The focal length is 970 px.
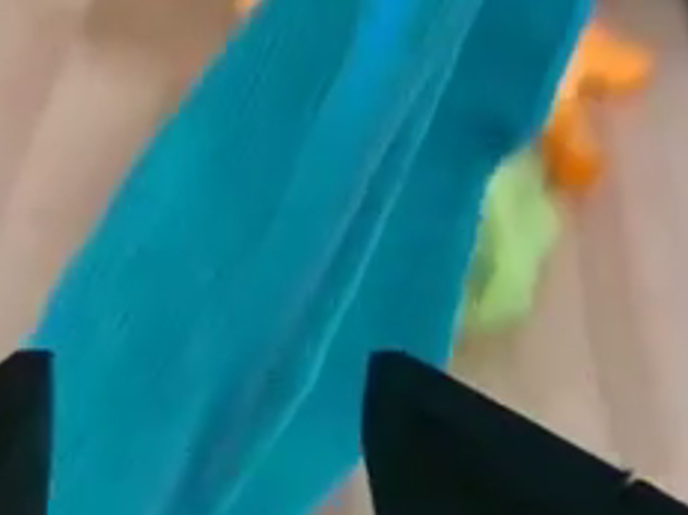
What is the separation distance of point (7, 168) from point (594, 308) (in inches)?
9.71

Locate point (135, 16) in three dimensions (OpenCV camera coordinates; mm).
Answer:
(-101, -117, 457)

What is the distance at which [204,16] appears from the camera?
47.3 cm

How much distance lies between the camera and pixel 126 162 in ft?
1.291

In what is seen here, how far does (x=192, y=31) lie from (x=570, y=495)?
16.36 inches

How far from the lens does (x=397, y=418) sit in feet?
0.317

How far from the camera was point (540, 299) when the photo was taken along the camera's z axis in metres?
0.420

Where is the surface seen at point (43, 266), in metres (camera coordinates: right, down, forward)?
(-0.112, 0.004, 0.346)

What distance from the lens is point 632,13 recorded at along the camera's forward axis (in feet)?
1.959

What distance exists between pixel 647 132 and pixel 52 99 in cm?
29.7

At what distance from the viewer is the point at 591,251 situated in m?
0.450

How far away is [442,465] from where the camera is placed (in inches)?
3.46

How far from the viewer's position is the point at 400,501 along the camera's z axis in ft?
0.318

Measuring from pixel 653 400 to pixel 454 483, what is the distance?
1.107 ft

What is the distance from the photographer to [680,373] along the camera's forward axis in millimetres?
419

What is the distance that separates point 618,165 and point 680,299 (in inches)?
3.12

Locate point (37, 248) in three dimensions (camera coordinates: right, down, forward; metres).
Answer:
(-0.115, -0.003, 0.350)
